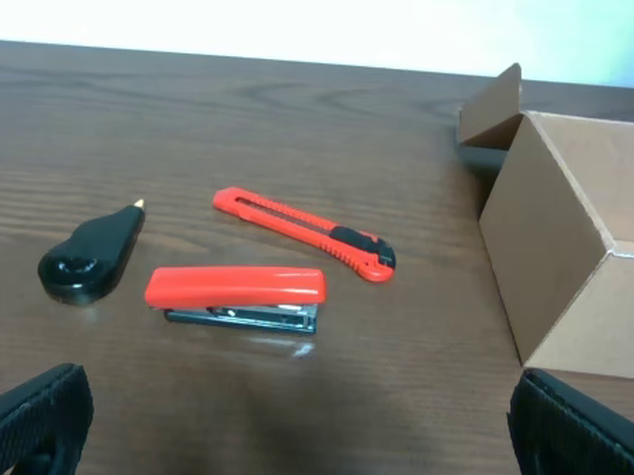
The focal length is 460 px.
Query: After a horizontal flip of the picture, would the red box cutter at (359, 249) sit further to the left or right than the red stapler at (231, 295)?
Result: left
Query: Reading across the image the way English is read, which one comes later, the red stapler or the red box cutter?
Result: the red box cutter
